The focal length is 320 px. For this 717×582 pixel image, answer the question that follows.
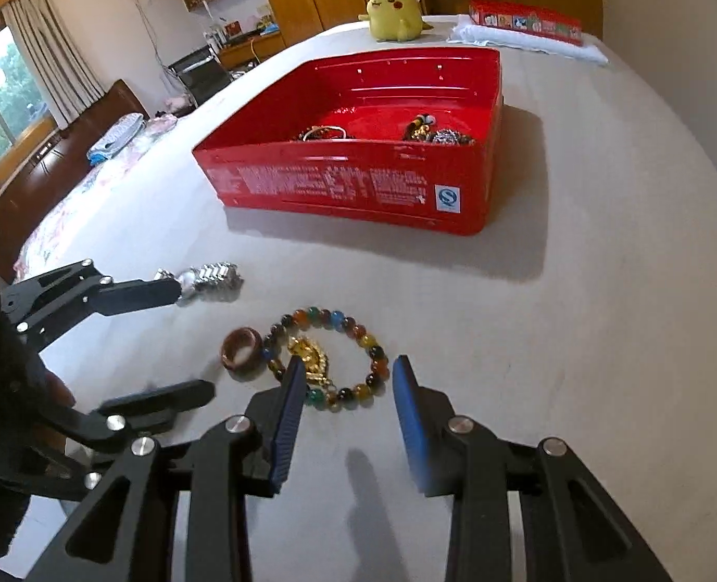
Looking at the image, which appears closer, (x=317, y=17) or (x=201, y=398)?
(x=201, y=398)

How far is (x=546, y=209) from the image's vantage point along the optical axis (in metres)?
0.198

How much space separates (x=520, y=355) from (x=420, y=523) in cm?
9.6

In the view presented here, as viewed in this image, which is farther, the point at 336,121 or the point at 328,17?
the point at 328,17

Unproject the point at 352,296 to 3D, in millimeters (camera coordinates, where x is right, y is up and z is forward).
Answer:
(-3, -3, 194)

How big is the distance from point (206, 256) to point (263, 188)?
75mm

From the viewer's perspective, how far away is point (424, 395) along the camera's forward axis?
95mm

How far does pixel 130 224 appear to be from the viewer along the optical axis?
33.7 centimetres

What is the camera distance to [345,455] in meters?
0.141

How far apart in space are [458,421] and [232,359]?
0.147 metres

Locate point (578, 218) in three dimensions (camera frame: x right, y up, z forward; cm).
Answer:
(15.9, 5.2, 18.7)

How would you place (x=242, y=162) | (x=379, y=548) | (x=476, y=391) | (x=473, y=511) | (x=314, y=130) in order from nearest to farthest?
(x=473, y=511)
(x=379, y=548)
(x=476, y=391)
(x=242, y=162)
(x=314, y=130)

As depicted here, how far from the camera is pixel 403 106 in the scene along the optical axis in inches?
13.13

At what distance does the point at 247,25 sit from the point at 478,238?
3.532 meters

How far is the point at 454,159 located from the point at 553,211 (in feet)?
0.319

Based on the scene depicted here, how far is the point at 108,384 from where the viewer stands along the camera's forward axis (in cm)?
19.7

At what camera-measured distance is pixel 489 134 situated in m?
0.160

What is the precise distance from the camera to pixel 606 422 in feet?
0.378

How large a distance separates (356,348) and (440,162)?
0.370 ft

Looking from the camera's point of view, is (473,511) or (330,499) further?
(330,499)

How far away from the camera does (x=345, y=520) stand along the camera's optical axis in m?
0.122

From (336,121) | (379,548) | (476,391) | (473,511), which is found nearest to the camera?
(473,511)

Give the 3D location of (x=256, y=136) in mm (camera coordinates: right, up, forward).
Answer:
(-109, 166, 303)
